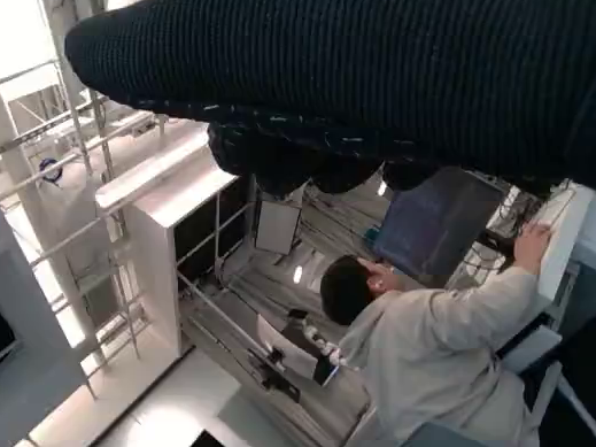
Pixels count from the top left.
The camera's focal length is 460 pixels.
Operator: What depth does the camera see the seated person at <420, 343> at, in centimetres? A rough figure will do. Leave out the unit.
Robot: 108
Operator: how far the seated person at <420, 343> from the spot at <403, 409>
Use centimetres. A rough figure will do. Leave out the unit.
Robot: 17
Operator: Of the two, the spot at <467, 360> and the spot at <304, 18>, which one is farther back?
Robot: spot at <467, 360>
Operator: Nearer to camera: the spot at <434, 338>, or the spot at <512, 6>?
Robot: spot at <512, 6>
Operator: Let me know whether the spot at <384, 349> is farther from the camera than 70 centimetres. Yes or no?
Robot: Yes.
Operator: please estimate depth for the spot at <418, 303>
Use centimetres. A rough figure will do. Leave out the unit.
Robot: 111
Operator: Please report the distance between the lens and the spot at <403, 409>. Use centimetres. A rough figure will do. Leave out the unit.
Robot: 109
